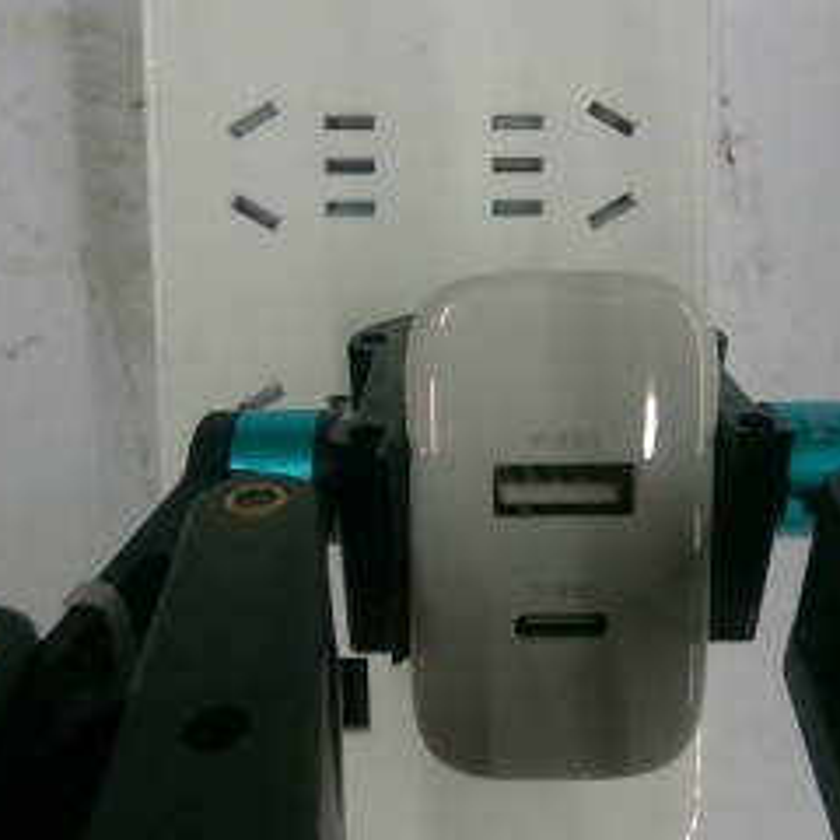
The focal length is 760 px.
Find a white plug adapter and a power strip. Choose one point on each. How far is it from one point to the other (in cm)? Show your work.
White plug adapter: pixel (565, 376), depth ≈ 8.5 cm
Power strip: pixel (411, 145), depth ≈ 11.3 cm
Gap across the image ≈ 4.1 cm
Depth gap = 11.3 − 8.5 = 2.8 cm
Total distance = √(gap across the image² + depth gap²) = √(4.1² + 2.8²) = 5.0 cm
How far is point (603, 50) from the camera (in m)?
0.11
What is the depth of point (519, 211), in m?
0.11
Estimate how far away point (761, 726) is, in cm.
15.2
